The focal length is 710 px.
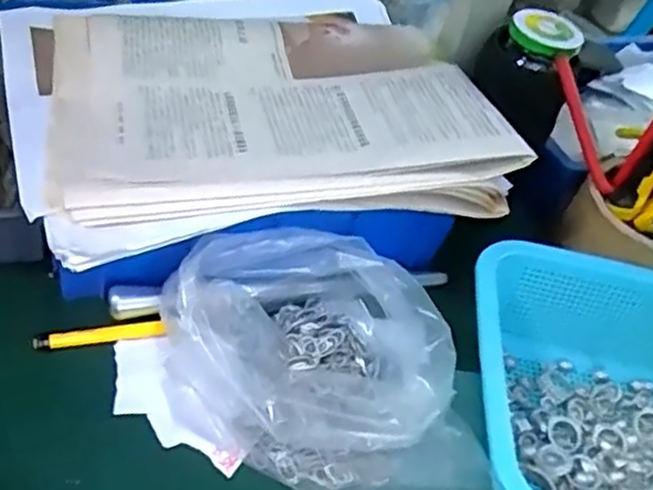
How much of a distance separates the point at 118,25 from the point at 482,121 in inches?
10.07

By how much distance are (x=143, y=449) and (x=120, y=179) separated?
6.01 inches

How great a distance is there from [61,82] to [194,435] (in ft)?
0.772

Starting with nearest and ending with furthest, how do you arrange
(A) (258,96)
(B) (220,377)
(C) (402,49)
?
(B) (220,377) < (A) (258,96) < (C) (402,49)

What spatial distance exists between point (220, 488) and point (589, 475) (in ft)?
0.722

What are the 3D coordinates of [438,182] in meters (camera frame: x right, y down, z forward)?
(0.066, -0.038, 0.430)

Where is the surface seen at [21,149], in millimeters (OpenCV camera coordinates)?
(-179, -56, 404)

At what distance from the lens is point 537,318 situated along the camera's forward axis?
49.0cm

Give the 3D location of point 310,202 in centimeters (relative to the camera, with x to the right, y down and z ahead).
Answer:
(-0.9, -2.4, 40.7)

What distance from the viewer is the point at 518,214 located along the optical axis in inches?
23.60

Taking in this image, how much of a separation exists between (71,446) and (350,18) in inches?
14.34

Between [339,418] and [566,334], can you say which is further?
[566,334]

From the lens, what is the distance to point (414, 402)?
0.395 metres

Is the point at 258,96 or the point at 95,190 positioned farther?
the point at 258,96

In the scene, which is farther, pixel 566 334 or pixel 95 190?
pixel 566 334

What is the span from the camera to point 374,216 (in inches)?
18.65

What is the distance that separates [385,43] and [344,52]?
0.036 metres

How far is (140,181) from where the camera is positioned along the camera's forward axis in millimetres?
386

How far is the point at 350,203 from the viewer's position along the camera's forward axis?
1.373ft

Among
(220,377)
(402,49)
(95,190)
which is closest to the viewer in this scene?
(95,190)

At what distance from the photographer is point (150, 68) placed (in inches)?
17.87

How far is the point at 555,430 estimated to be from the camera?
0.460 meters

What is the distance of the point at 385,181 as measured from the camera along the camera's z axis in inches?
16.51
